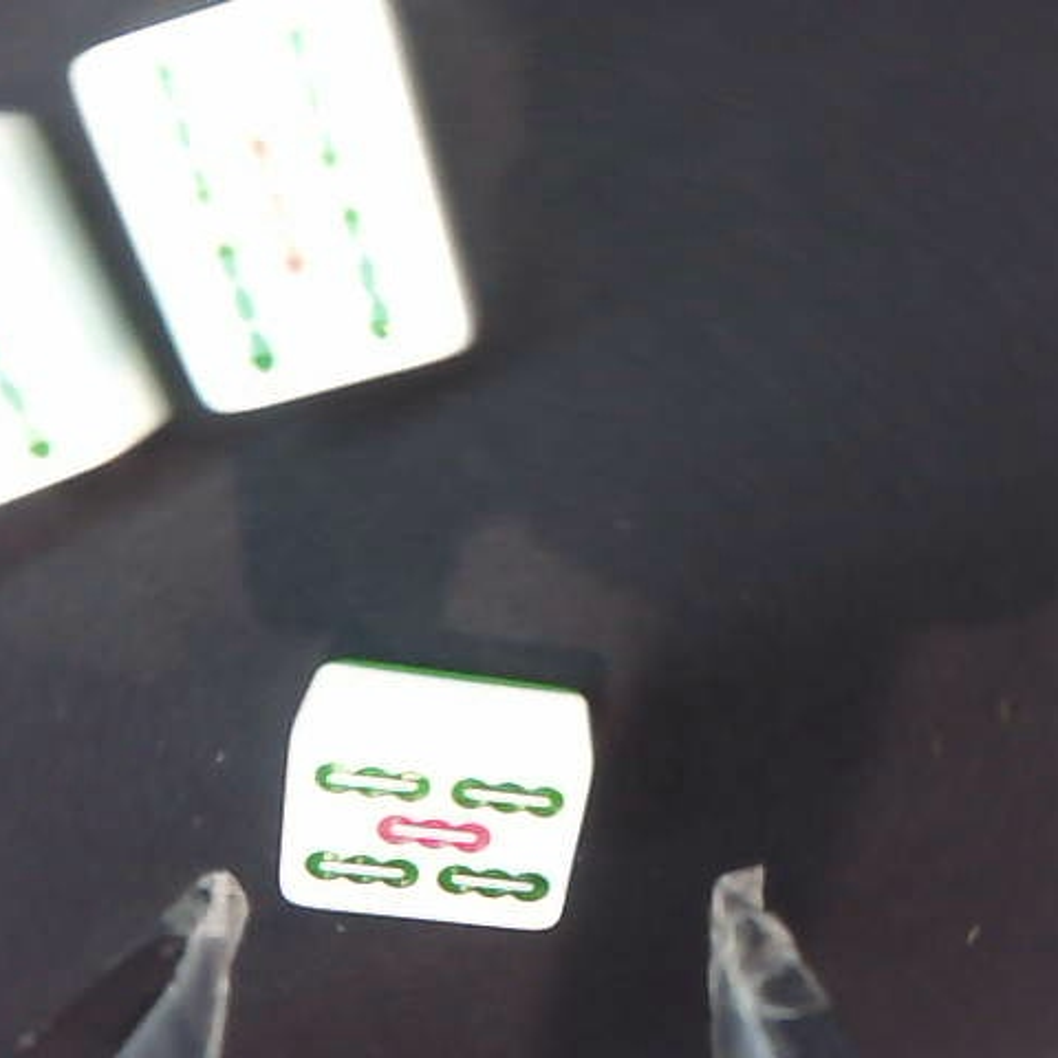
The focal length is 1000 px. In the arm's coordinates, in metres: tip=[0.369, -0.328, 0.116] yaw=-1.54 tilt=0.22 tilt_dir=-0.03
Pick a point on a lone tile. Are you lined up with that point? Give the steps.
Lone tile: at (439, 794)
Going straight down, the gripper lands at: (500, 638)
Error right in the image ≈ -0.008 m
Error up in the image ≈ -0.017 m
Image right, in the arm's axes = (cos(yaw), sin(yaw)) = (cos(-1.54), sin(-1.54)) = (0.031, -1.000)
Image up, in the arm's axes = (-sin(yaw), cos(yaw)) = (1.000, 0.031)
Move = error right × image right + error up × image up = -0.008 × (0.031, -1.000) + (-0.017) × (1.000, 0.031) = (-0.017, 0.007) m
Target = tip + move = (0.369, -0.328) + (-0.017, 0.007) = (0.352, -0.321) m
Length of the move = √((-0.017)² + 0.007²) = 0.018 m
Lined up (within 0.02 m)? 0.018 < 0.02, so yes
